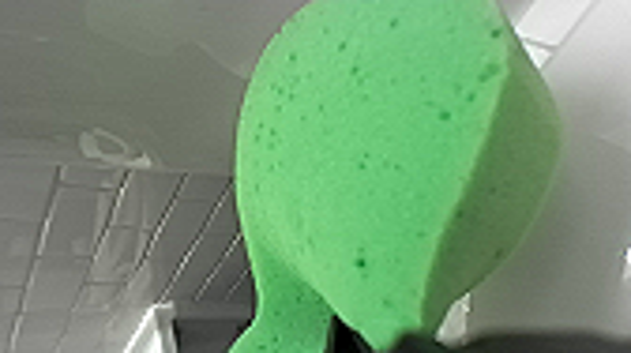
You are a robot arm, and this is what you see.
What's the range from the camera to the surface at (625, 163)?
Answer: 6 inches
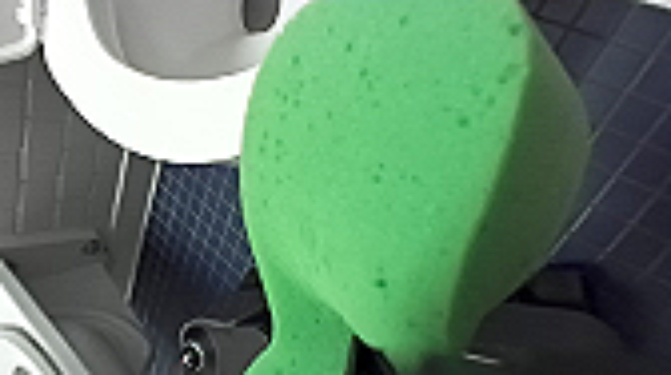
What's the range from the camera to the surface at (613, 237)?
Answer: 20 inches
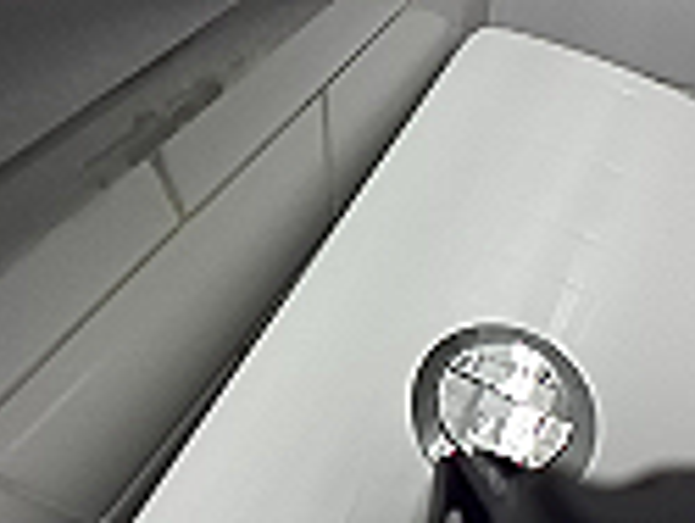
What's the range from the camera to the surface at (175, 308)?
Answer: 7 inches
